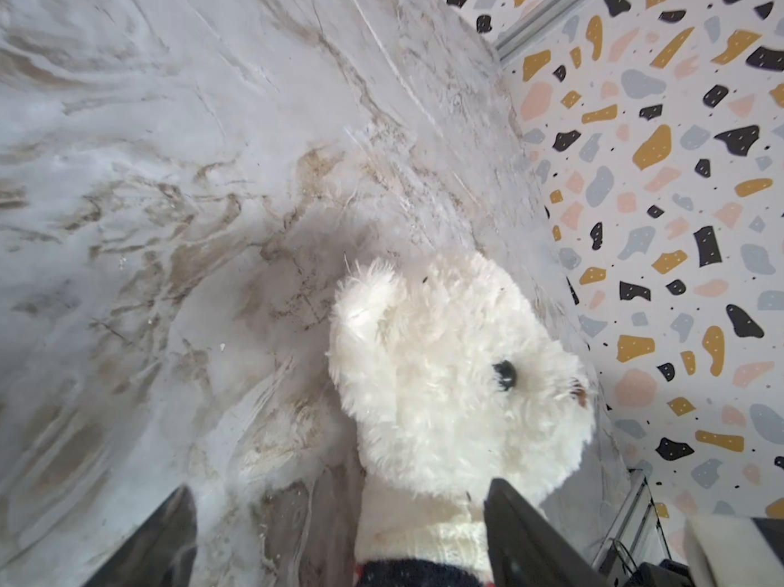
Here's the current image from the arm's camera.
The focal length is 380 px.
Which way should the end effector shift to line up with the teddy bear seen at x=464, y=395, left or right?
Right, judging by the image.
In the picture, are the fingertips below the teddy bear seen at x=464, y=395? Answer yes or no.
Yes.
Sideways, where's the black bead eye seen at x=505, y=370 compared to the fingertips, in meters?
It comes to 0.071 meters right.
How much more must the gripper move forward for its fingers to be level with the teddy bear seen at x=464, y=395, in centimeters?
Looks like 5.9 centimeters.
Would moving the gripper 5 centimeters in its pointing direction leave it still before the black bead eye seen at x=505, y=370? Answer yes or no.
yes
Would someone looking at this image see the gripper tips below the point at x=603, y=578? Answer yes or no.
No.
